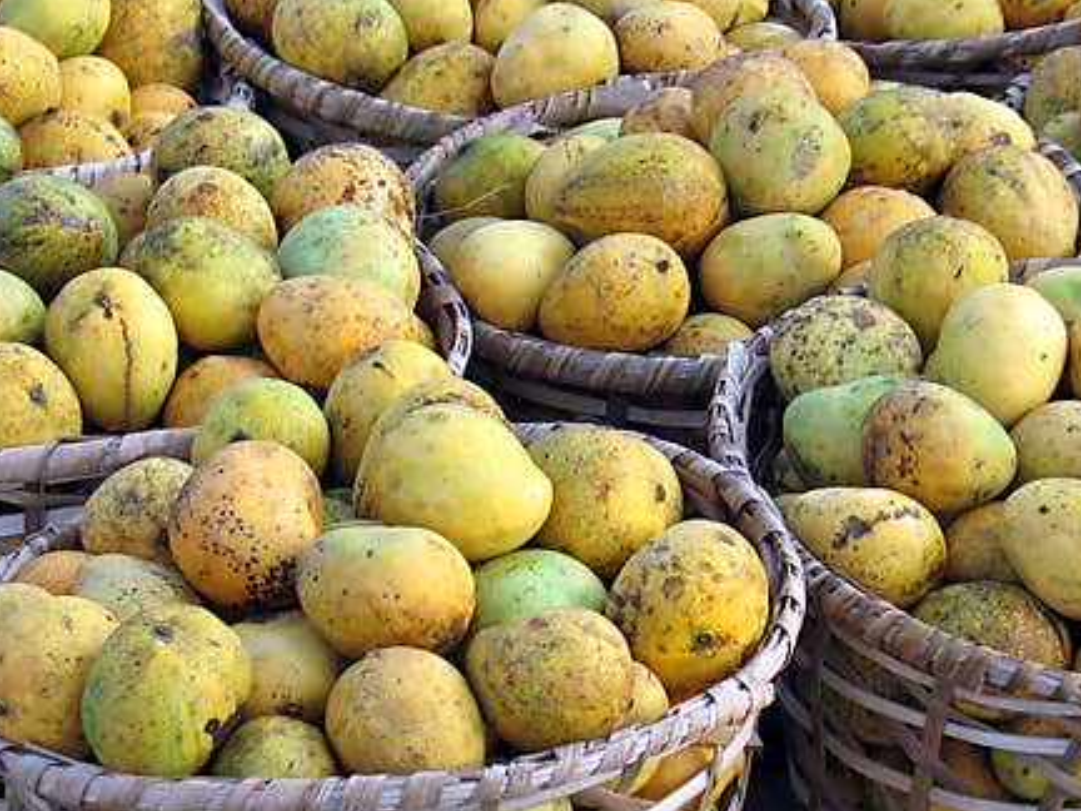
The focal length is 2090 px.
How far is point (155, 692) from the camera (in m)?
1.771
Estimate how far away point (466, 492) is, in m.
1.983
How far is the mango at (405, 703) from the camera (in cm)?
180.6
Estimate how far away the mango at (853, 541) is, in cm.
214.1
